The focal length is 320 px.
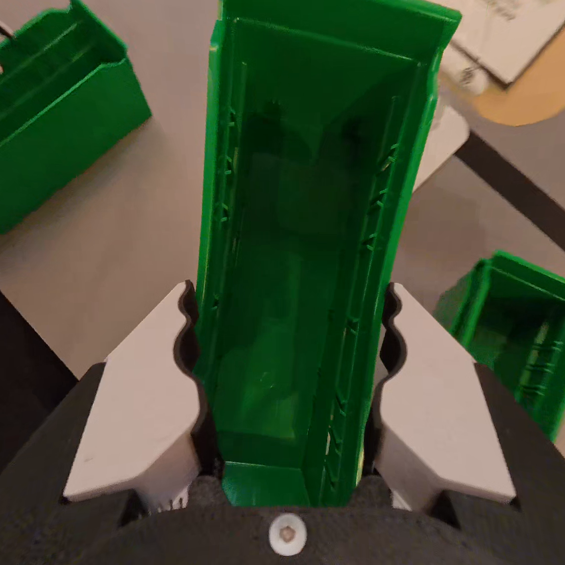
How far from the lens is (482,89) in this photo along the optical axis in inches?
11.52

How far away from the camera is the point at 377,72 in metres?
0.169

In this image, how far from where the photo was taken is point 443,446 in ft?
0.205

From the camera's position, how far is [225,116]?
0.153 m

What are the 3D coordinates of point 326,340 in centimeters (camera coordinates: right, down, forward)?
(3.0, 4.0, 20.8)

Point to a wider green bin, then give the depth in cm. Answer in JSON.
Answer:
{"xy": [33, 123], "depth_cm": 37.7}

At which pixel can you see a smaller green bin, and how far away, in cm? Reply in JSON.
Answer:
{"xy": [522, 339], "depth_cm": 34.9}

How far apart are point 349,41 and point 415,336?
0.466 feet

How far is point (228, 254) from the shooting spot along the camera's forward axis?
187mm

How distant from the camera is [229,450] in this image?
20.8 cm

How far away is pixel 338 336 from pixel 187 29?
1.834 ft

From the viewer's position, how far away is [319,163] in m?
0.213

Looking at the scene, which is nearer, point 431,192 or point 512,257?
point 512,257

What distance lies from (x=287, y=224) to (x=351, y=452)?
0.140 metres

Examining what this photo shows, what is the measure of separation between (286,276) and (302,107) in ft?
0.330

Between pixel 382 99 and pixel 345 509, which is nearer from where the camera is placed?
pixel 345 509

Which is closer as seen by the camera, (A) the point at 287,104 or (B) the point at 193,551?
(B) the point at 193,551

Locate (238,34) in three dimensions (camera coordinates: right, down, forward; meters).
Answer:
(-0.020, -0.114, 0.163)

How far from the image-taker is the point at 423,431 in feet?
0.216
